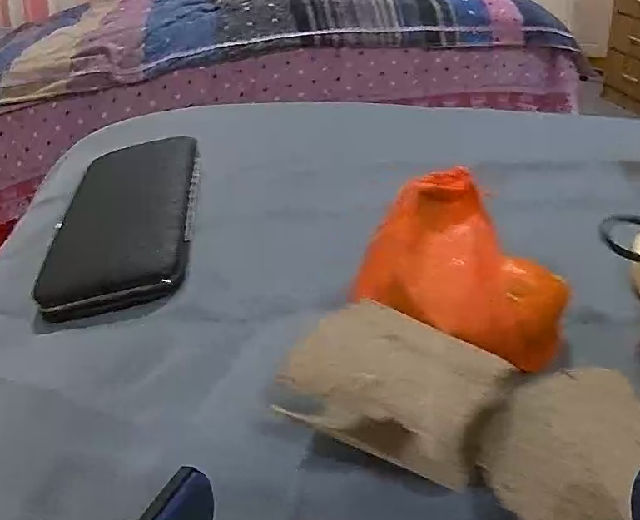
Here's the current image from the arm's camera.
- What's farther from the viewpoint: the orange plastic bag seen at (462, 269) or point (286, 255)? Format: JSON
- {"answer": "point (286, 255)"}
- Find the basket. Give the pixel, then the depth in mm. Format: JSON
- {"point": null, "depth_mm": null}
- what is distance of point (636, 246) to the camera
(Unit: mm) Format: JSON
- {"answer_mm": 215}
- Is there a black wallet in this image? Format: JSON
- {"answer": true}
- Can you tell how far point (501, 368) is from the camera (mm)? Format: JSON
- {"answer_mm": 136}
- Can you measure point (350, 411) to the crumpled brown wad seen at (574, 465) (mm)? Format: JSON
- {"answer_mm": 63}
